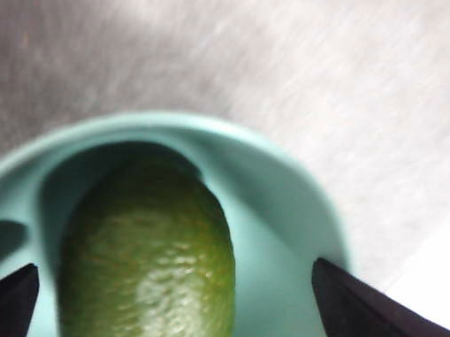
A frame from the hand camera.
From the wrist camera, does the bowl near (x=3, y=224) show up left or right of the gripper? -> Left
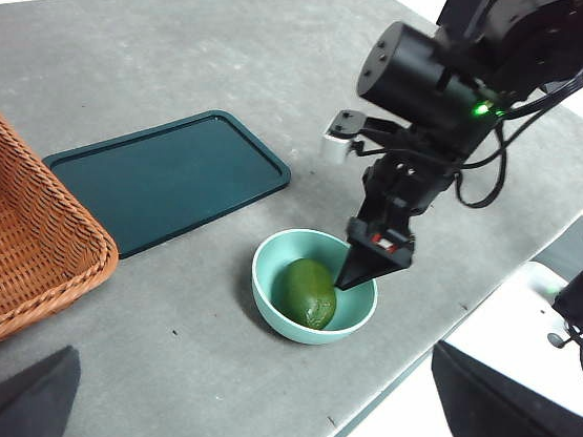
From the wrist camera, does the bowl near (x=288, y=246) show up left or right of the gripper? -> Right
